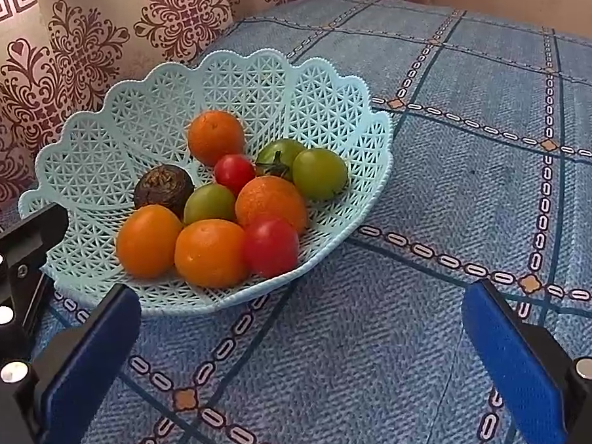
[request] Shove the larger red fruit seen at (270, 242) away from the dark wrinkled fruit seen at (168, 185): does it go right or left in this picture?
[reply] Right
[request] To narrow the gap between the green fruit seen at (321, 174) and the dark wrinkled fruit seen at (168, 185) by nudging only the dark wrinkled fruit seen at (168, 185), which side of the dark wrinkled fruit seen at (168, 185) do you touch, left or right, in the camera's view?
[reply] Left
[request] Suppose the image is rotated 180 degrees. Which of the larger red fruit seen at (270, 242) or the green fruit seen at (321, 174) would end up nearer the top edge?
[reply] The larger red fruit
